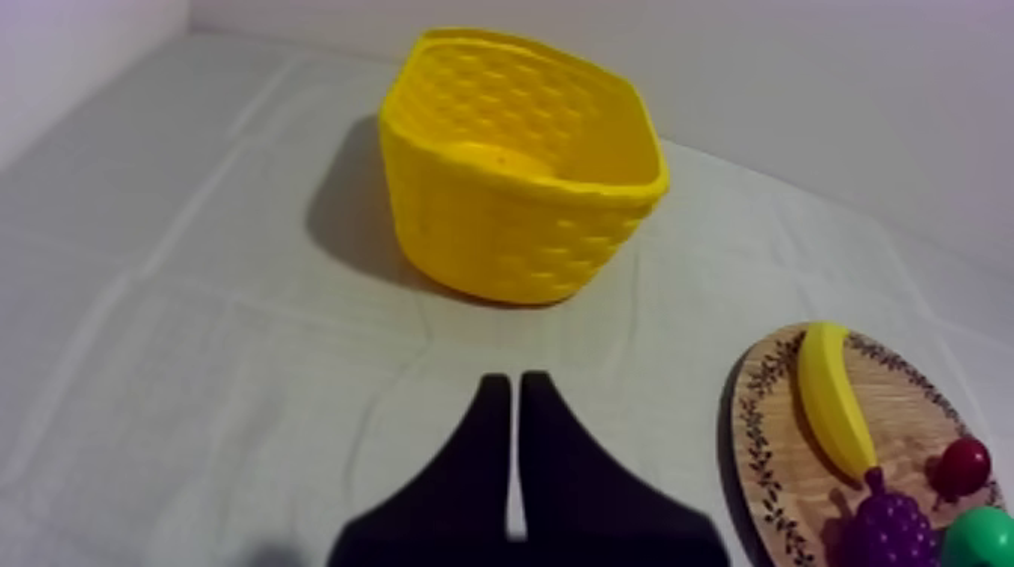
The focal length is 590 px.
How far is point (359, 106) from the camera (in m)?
0.584
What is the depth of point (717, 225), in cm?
58.9
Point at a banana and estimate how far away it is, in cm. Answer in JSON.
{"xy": [832, 410], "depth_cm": 37.0}
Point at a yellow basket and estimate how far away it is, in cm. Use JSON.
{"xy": [562, 160], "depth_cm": 53.9}
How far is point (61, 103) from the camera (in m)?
0.445
